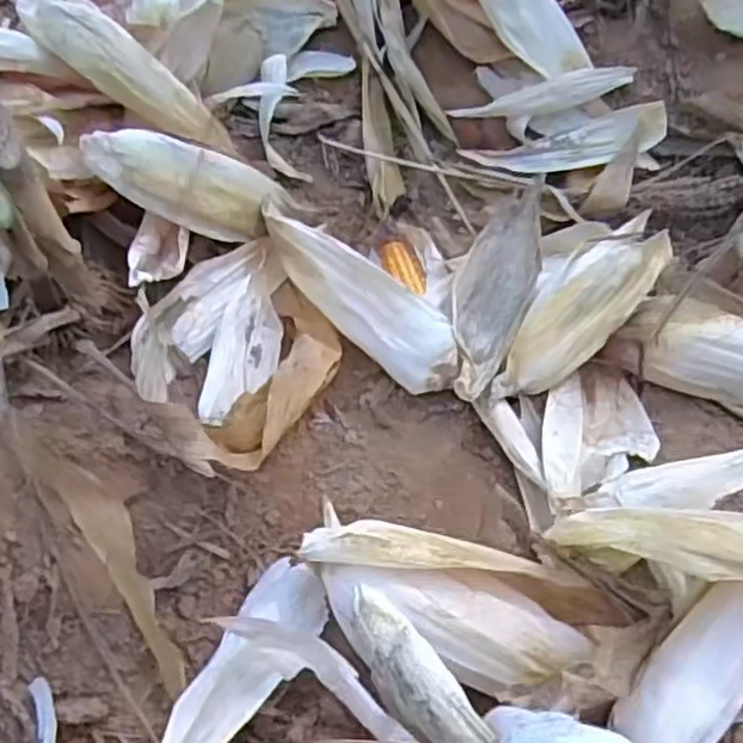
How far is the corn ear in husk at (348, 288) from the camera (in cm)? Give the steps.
Endpoints: (263, 209), (454, 377)
True size ~ 23.1 cm
Apparent size = sqrt((454 - 263)**2 + (377 - 209)**2) = 254 px
Focal length ~ 790 px
Distance = focal length * true size / apparent size = 790 * 23.1 / 254 = 71.8 cm
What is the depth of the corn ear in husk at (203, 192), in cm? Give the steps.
Endpoints: (98, 131), (296, 209)
True size ~ 19.5 cm
Apparent size = sqrt((296 - 98)**2 + (209 - 131)**2) = 213 px
Distance = focal length * true size / apparent size = 790 * 19.5 / 213 = 72.3 cm
